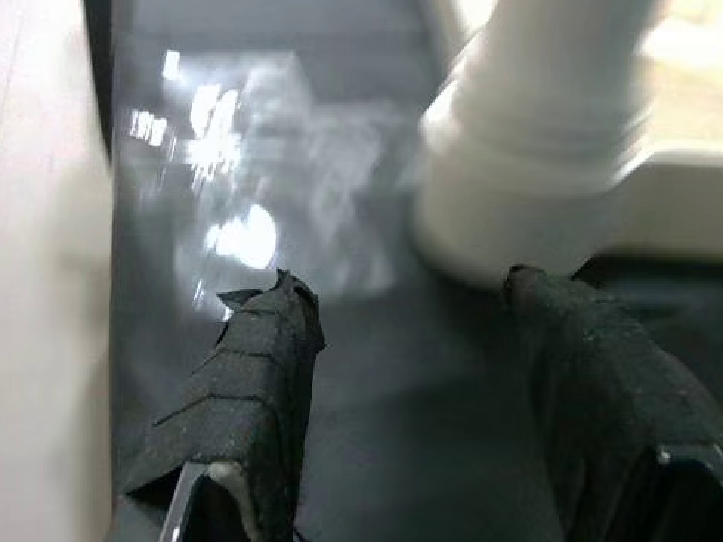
(1) How far away from the viewer does the surface at [478, 130] sit? (Unit: cm)
Solution: 15.3 centimetres
(2) At what distance from the camera does the surface at [599, 42] appear? (Unit: cm)
Solution: 13.2 centimetres
(3) For this image, is the surface at [283, 522] less than 4 centimetres away from the camera? Reply YES or NO.
Solution: NO
(4) what is distance of the surface at [266, 318] to the camera
(Unit: cm)
Solution: 9.0 centimetres
(5) From the camera's point of view, is the surface at [121, 411] more than 17 centimetres away? Reply YES or NO.
Solution: NO
(6) Relative to the surface at [370, 126], how far back does the surface at [364, 70] sit? (Unit: cm)
Solution: 3.4 centimetres
